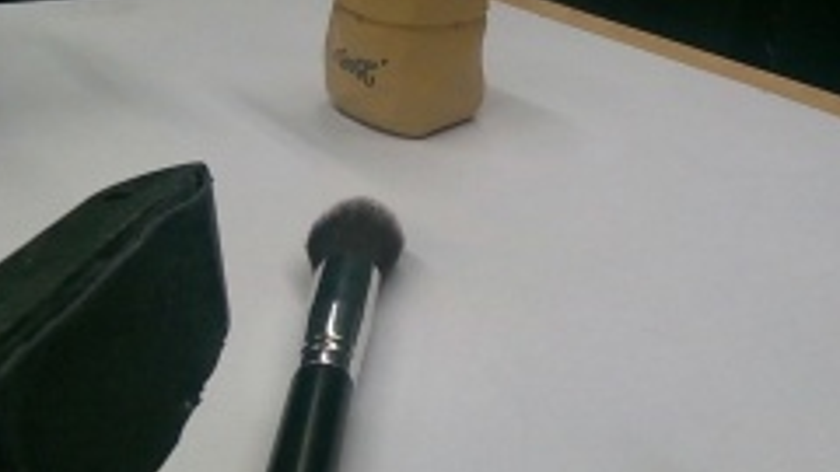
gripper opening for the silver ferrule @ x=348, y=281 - 16 millimetres.
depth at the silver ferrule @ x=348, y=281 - 235 millimetres.
